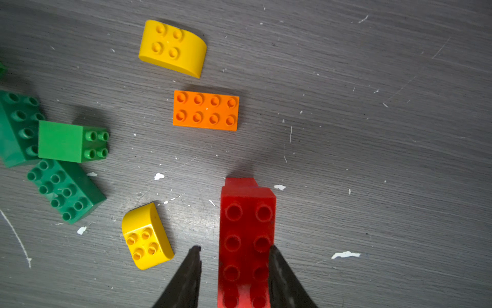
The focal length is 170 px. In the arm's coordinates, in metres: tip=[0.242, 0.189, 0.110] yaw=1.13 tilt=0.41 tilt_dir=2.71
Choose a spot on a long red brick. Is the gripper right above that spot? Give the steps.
Long red brick: pixel (247, 226)
Where the gripper would land: (238, 253)
Offset right in the image ≈ 0.004 m
Offset up in the image ≈ 0.016 m
Image right, in the arm's axes = (cos(yaw), sin(yaw)) = (cos(1.13), sin(1.13)) = (0.427, 0.904)
Image up, in the arm's axes = (-sin(yaw), cos(yaw)) = (-0.904, 0.427)
Move = offset right * image right + offset up * image up = 0.004 * (0.427, 0.904) + 0.016 * (-0.904, 0.427) = (-0.013, 0.010) m
New position = tip + move = (0.242, 0.189) + (-0.013, 0.010) = (0.229, 0.199) m
Length of the move = sqrt((-0.013)^2 + 0.010^2) = 0.016 m
Lined up (within 0.02 m)? 0.016 < 0.02, so yes
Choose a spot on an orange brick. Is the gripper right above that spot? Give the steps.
Orange brick: pixel (206, 111)
Where the gripper would land: (238, 253)
Offset right in the image ≈ -0.031 m
Offset up in the image ≈ 0.087 m
Image right, in the arm's axes = (cos(yaw), sin(yaw)) = (cos(1.13), sin(1.13)) = (0.427, 0.904)
Image up, in the arm's axes = (-sin(yaw), cos(yaw)) = (-0.904, 0.427)
Move = offset right * image right + offset up * image up = -0.031 * (0.427, 0.904) + 0.087 * (-0.904, 0.427) = (-0.092, 0.009) m
New position = tip + move = (0.242, 0.189) + (-0.092, 0.009) = (0.150, 0.198) m
Length of the move = sqrt((-0.092)^2 + 0.009^2) = 0.092 m
Lined up (within 0.02 m)? 0.092 >= 0.02, so no
